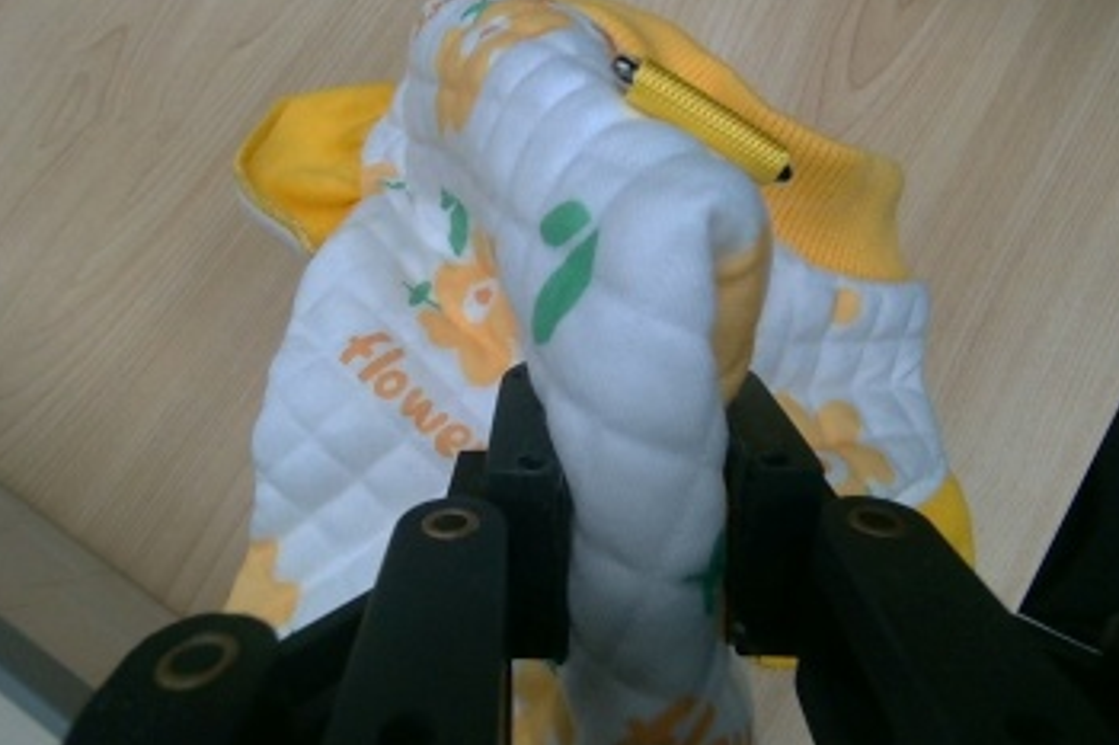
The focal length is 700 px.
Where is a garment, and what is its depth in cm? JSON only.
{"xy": [532, 273], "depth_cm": 8.3}
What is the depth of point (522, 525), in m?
0.079
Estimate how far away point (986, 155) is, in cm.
25.4
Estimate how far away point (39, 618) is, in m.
0.189
